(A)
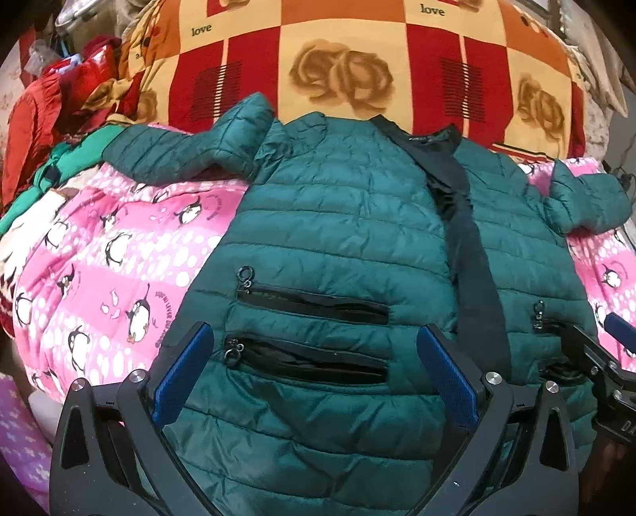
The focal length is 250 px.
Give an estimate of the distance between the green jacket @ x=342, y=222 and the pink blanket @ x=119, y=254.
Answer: 0.274 m.
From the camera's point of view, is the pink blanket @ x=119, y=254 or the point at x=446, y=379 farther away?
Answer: The pink blanket @ x=119, y=254.
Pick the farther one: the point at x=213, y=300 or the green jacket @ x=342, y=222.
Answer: The green jacket @ x=342, y=222.
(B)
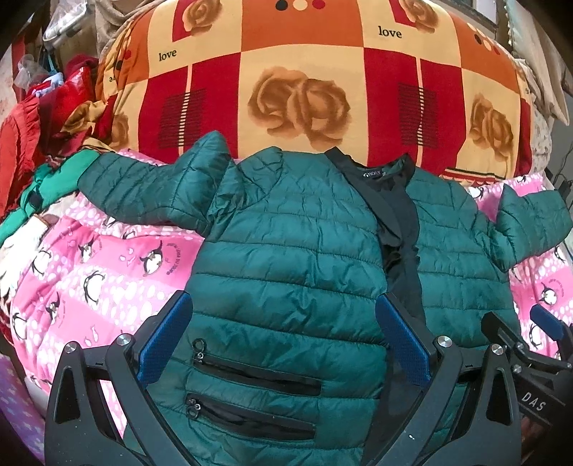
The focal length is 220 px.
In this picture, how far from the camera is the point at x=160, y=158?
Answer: 0.443 m.
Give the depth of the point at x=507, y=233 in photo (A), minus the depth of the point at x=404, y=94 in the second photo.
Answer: -0.119 m.
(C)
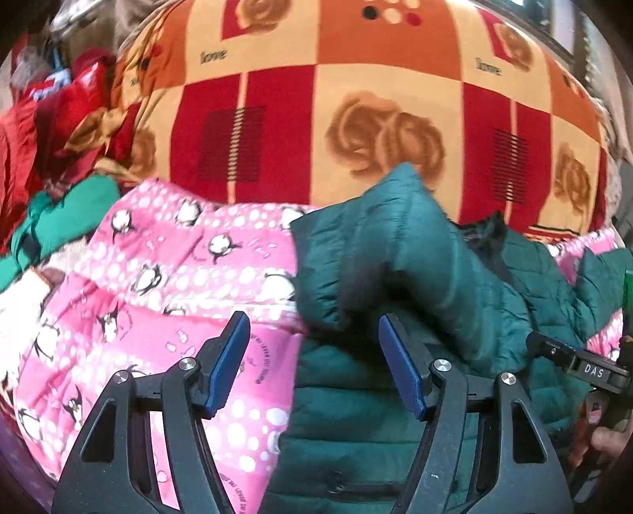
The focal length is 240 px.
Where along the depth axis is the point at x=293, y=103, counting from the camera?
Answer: 0.349 m.
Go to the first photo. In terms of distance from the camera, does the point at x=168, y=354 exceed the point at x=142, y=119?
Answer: No.
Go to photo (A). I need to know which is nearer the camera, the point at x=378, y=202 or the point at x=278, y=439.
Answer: The point at x=278, y=439.
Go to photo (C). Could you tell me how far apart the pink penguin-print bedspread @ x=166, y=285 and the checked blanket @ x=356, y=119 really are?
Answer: 0.372 m.
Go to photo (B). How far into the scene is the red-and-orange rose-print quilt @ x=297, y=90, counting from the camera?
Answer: 0.373 m.
